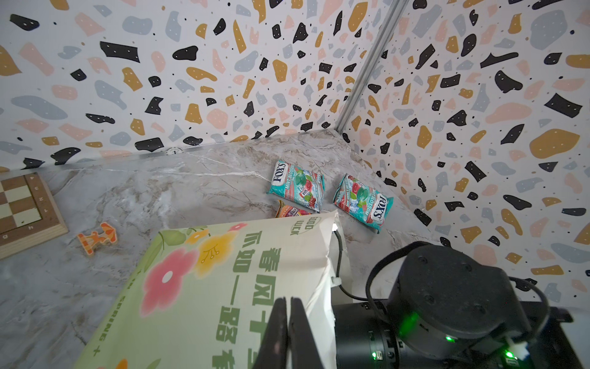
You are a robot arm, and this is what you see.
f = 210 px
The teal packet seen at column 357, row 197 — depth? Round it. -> Around 56 centimeters.
